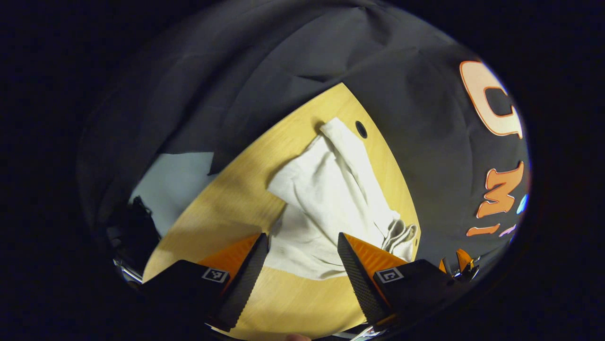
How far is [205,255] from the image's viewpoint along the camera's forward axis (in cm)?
10.0

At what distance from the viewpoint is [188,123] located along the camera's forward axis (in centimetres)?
37.6

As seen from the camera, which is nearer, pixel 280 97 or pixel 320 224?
pixel 320 224

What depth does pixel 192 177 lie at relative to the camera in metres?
0.66

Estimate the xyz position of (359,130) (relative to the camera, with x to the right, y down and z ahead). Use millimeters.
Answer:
(149, -124, 357)

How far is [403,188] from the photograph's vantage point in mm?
492

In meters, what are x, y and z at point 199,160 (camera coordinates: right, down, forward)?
(-0.570, -0.082, 0.697)

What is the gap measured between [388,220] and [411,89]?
0.42 m

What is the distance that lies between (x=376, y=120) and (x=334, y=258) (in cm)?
48.1

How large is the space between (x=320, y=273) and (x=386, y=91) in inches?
20.85

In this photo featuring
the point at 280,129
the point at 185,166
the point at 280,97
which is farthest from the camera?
the point at 185,166

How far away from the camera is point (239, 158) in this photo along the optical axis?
0.497ft

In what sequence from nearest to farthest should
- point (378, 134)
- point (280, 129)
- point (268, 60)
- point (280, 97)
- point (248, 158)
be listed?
1. point (248, 158)
2. point (280, 129)
3. point (268, 60)
4. point (280, 97)
5. point (378, 134)

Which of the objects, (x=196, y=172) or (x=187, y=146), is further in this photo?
(x=196, y=172)

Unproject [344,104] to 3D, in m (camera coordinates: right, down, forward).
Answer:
(0.111, -0.204, 0.350)

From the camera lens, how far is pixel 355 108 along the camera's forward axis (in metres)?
0.39

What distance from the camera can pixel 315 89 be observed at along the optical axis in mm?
355

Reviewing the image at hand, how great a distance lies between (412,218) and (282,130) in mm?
710

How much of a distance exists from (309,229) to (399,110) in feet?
1.53

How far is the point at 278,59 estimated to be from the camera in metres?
0.25

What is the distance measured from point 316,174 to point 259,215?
9.8cm

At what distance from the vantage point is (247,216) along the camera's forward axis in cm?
14.0

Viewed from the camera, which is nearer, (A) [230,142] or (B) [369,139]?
(B) [369,139]
